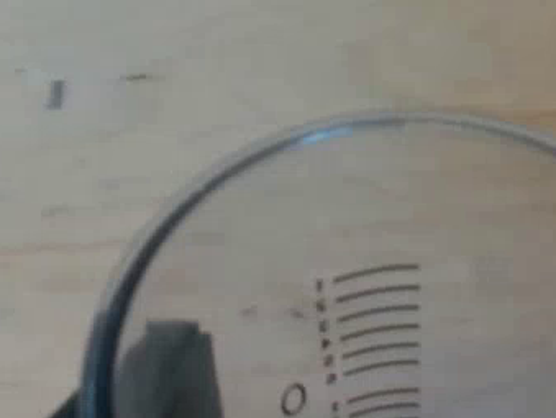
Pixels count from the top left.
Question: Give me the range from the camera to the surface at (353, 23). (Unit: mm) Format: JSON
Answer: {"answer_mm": 294}

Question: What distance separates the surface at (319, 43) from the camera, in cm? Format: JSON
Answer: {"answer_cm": 28.8}

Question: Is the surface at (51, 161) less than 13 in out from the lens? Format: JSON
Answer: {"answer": true}

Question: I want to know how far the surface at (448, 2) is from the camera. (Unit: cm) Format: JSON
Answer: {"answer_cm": 29.7}

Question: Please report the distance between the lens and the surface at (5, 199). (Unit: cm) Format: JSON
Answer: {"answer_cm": 25.5}

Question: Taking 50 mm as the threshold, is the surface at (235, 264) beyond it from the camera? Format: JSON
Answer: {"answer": true}

